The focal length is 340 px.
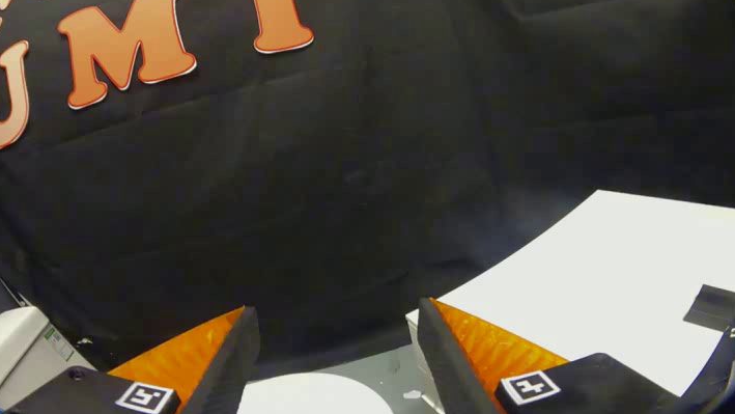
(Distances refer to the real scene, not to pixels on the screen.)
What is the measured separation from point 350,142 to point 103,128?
0.708 metres

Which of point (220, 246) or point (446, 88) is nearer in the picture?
point (220, 246)

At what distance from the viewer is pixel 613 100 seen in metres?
0.698

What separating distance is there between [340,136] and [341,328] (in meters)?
0.737

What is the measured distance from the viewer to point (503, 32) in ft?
2.832

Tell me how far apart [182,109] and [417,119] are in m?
0.692

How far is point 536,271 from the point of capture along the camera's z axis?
413 mm

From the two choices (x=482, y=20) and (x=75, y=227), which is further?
(x=482, y=20)

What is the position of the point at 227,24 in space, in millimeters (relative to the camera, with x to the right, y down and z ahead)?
(-382, -578, 756)

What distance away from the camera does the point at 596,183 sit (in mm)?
833

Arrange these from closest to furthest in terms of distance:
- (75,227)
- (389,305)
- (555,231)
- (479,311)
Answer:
1. (479,311)
2. (555,231)
3. (75,227)
4. (389,305)

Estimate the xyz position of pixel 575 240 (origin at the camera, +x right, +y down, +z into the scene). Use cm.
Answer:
(31.7, 6.5, 44.6)

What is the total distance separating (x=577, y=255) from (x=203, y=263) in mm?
902

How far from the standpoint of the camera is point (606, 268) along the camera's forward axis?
0.360 metres

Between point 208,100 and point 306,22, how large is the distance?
15.62 inches

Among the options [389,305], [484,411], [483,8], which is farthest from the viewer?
[389,305]

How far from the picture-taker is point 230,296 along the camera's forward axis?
0.942 metres

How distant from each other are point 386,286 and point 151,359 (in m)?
1.073

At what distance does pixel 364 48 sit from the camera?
3.069 feet

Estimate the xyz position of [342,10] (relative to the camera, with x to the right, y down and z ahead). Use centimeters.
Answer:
(-6.4, -69.6, 89.0)

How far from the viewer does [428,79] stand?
100.8cm

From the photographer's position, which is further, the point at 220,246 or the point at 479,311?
the point at 220,246

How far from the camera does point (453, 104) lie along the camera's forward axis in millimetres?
1048
